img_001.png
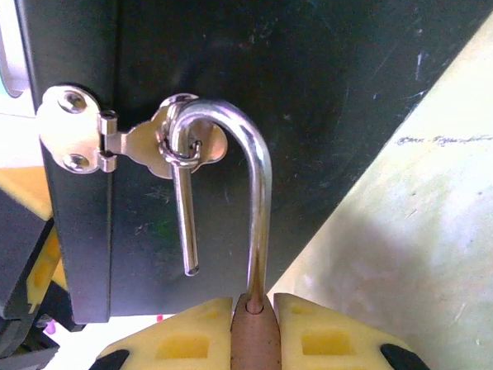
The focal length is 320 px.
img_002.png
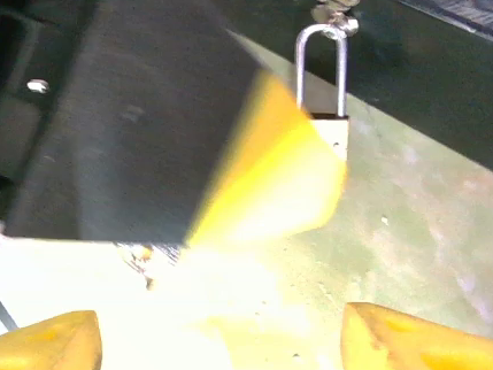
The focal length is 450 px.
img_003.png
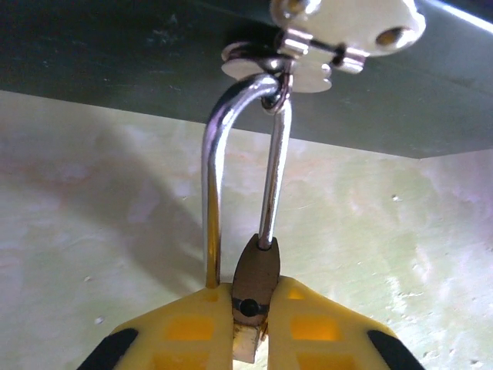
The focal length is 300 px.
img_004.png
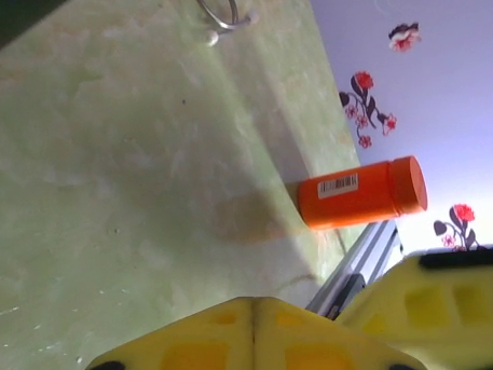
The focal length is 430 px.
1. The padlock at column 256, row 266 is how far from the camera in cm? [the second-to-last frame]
8.7 cm
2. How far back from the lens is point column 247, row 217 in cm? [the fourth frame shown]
33.4 cm
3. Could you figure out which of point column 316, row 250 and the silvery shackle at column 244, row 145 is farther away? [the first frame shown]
Point column 316, row 250
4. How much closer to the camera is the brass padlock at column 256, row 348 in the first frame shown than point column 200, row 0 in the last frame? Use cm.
24.3 cm
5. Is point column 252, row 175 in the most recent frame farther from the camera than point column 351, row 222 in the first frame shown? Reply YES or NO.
YES
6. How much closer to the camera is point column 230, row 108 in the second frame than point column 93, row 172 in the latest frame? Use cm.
14.5 cm
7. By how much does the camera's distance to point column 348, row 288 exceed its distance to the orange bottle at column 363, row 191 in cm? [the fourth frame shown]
7.9 cm
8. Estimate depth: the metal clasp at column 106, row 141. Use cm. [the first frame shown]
7.2 cm
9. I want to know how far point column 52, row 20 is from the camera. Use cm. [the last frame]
21.9 cm
